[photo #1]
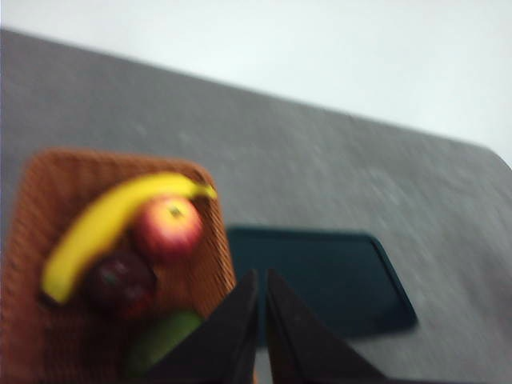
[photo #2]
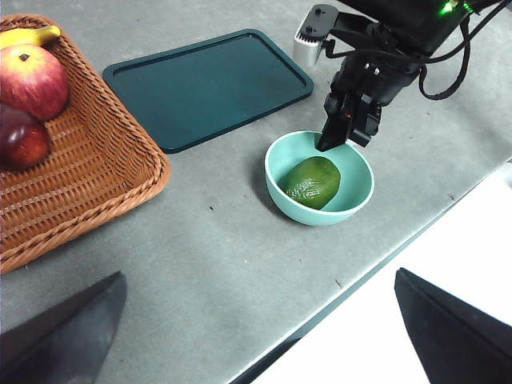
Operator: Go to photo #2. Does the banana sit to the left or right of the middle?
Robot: left
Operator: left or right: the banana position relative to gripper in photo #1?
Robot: left
